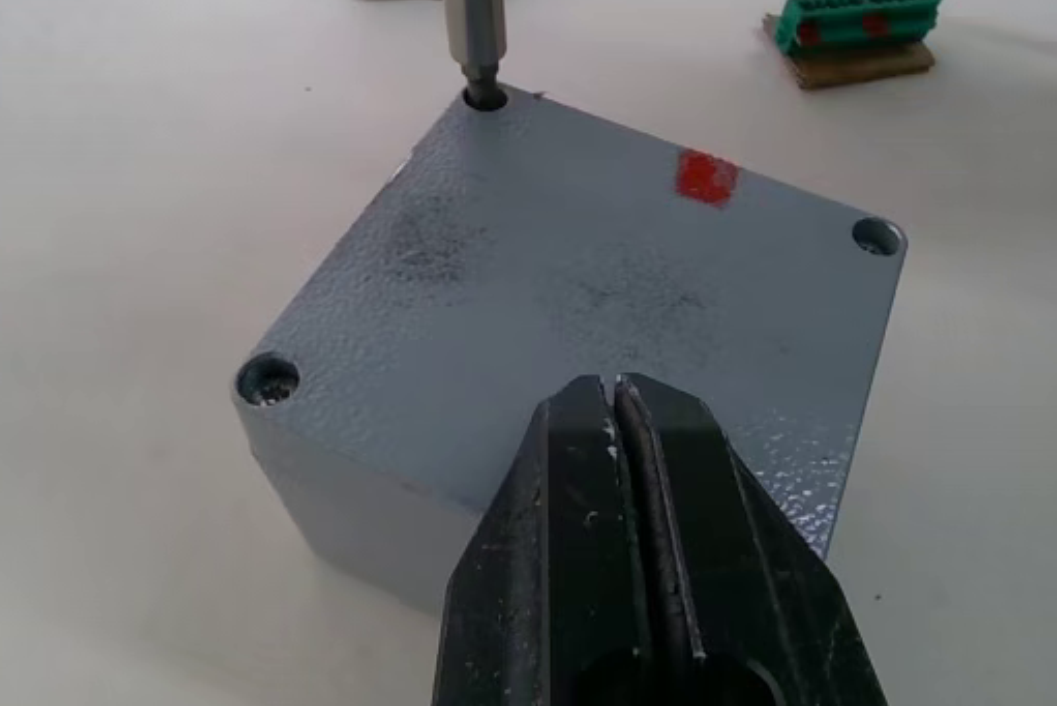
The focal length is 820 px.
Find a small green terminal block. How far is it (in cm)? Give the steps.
Location: (873, 17)
Endpoints: (777, 30), (935, 7)
Span in pixels = √((935 − 777)² + (30 − 7)²) = 160 px
Real span ≈ 4.6 cm
Depth = focal length × real span / span in pixels = 820 × 4.6 / 160 = 23.6 cm
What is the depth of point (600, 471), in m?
0.072
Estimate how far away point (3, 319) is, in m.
0.181
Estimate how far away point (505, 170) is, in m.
0.126
